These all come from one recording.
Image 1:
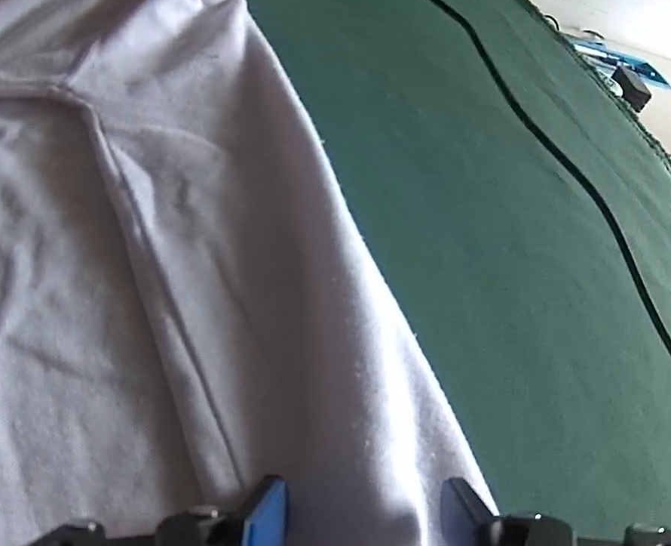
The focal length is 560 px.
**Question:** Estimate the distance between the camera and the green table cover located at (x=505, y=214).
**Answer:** around 0.274 meters

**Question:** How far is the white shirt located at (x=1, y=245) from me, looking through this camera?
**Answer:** around 0.186 meters

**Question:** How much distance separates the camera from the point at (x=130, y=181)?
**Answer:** around 0.214 meters

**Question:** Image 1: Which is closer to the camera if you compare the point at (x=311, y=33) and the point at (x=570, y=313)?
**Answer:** the point at (x=570, y=313)

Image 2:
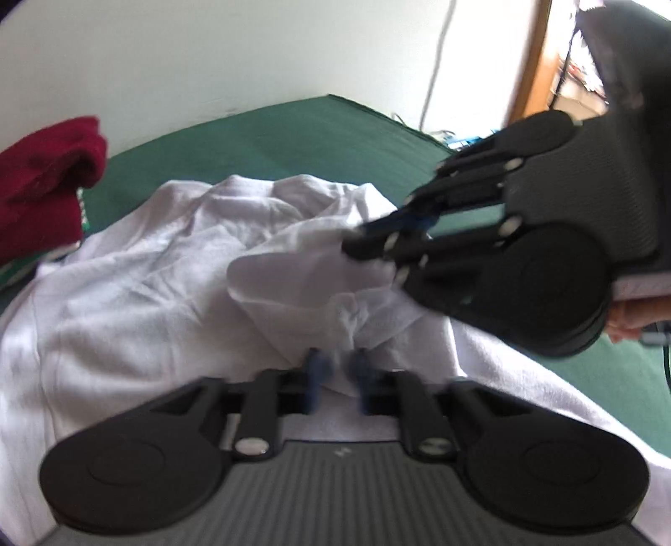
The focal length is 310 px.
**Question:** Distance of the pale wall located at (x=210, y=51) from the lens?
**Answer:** around 0.345 meters

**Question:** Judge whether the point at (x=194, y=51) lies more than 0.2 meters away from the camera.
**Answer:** yep

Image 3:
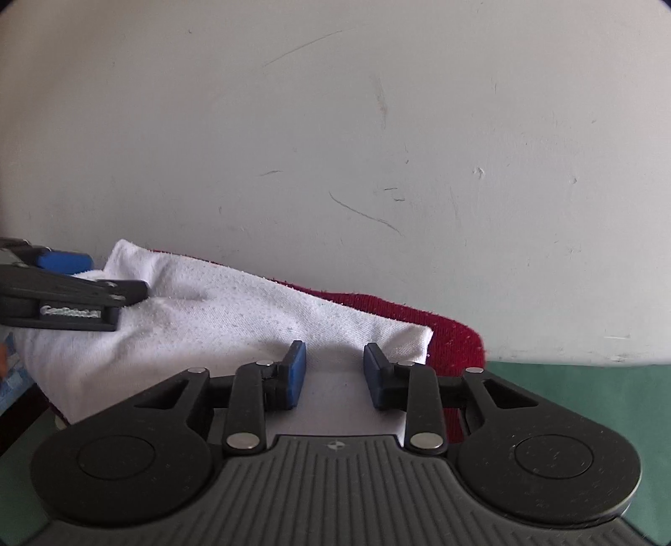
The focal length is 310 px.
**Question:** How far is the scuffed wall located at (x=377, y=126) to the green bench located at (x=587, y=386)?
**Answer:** around 0.278 meters

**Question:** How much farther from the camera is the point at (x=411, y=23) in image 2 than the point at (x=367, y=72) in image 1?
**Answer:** 0.186 meters

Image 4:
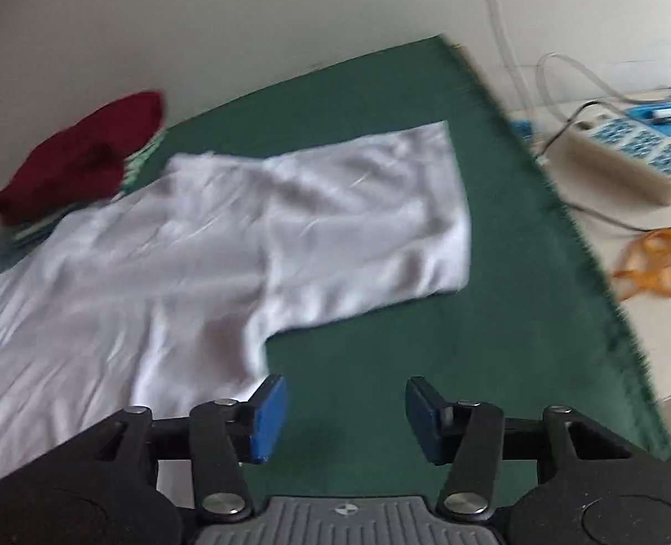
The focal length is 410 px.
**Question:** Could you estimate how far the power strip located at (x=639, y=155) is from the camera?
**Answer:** around 0.337 meters

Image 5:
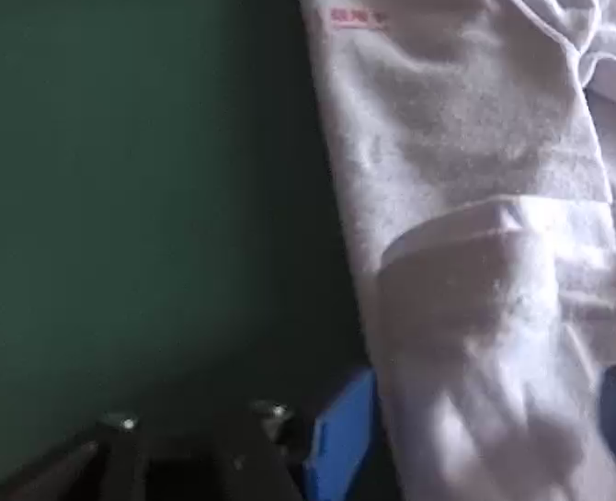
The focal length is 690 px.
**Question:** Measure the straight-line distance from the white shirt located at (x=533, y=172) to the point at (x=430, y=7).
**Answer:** around 0.093 meters

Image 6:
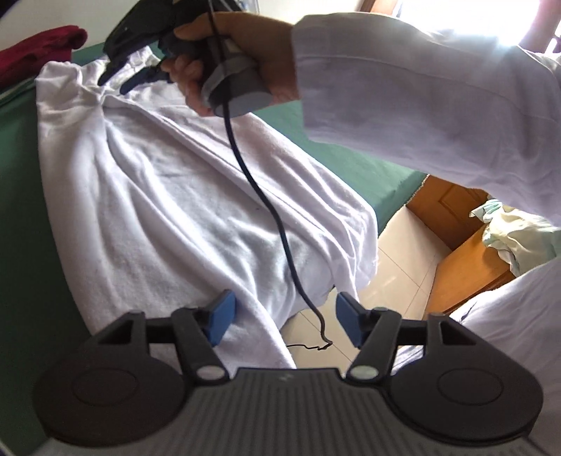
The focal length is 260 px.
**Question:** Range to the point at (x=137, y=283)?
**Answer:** around 0.148 meters

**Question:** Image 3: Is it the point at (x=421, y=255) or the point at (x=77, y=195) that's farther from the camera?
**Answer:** the point at (x=77, y=195)

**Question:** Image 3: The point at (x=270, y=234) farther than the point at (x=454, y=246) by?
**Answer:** around 0.050 meters

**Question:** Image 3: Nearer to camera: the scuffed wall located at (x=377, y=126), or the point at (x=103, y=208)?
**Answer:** the scuffed wall located at (x=377, y=126)

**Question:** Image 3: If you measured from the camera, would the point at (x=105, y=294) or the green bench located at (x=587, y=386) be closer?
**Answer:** the point at (x=105, y=294)

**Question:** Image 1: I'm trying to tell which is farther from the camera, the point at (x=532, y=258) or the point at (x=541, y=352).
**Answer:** the point at (x=532, y=258)

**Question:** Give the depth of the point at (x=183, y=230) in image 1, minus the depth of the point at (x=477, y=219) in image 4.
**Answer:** -0.039 meters

